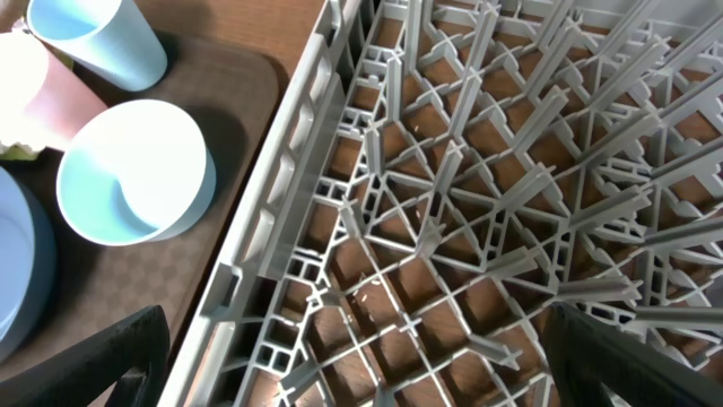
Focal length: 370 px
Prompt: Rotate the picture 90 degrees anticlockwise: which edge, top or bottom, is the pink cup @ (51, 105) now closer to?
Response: Bottom

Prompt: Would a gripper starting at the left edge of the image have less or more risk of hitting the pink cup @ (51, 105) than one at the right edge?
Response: More

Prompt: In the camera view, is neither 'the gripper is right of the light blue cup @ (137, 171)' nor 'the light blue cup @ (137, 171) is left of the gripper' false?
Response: Yes

